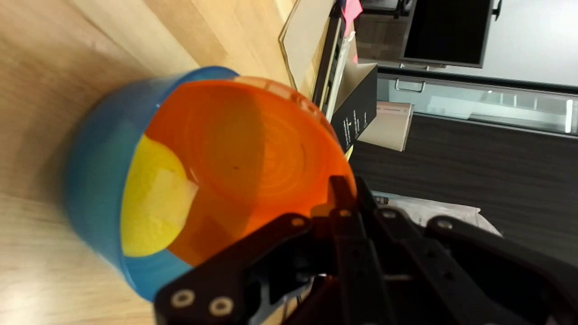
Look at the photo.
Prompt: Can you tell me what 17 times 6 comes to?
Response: 102

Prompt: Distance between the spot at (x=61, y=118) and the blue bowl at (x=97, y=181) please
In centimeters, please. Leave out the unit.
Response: 3.6

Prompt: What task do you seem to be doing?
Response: I seem to be moving an orange cup into or out of a blue container, perhaps to stack or unstack them.

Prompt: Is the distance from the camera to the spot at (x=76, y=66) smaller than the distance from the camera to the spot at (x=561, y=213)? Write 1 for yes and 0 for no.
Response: 1

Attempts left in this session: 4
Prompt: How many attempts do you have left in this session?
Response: 4 attempts

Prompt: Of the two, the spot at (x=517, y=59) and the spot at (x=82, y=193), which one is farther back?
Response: spot at (x=517, y=59)

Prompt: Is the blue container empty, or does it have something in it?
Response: The blue container has something yellow inside it.

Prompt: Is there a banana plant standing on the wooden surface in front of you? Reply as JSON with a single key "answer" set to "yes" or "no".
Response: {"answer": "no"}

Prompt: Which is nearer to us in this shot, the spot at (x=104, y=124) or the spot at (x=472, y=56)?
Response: spot at (x=104, y=124)

